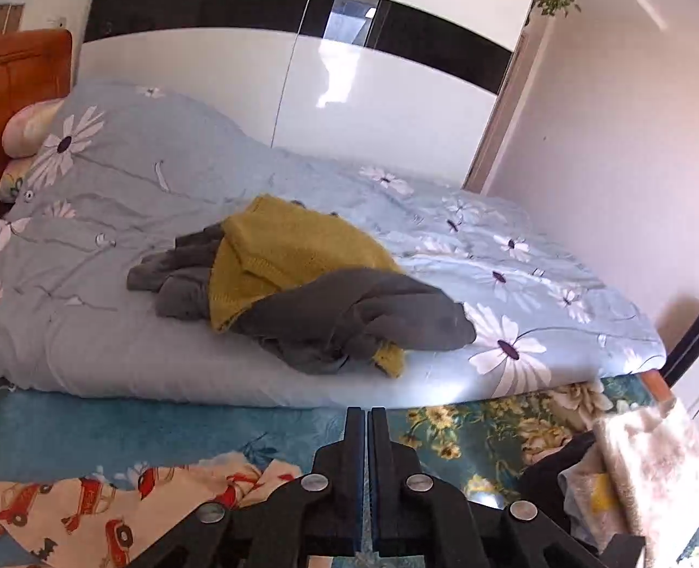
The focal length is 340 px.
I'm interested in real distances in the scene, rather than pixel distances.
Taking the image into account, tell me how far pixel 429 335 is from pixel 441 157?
1425 millimetres

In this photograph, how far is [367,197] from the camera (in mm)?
992

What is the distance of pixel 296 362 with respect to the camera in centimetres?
40.0

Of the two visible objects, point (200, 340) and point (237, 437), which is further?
point (200, 340)

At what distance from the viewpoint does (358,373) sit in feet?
1.380

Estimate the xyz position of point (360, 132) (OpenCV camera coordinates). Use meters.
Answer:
(0.045, -0.726, 1.481)

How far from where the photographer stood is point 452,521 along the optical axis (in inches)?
2.34

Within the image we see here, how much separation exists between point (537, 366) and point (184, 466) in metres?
0.558

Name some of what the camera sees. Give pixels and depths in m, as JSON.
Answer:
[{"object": "mustard knit sweater", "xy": [291, 250], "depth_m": 0.471}, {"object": "pale blue daisy-print quilt", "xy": [149, 185], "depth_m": 0.673}, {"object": "soft grey garment", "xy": [356, 315], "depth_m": 0.384}]

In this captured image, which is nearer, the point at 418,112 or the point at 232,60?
the point at 232,60

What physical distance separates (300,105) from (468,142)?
33.88 inches

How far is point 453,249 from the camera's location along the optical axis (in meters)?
0.813

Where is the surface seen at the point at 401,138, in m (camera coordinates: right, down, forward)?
(0.246, -0.721, 1.522)

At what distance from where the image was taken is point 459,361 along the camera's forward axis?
18.94 inches

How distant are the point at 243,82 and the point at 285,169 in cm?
62.7

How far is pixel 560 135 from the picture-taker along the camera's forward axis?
221.7cm

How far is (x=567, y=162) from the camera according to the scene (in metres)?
2.138

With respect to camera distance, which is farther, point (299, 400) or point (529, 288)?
point (529, 288)
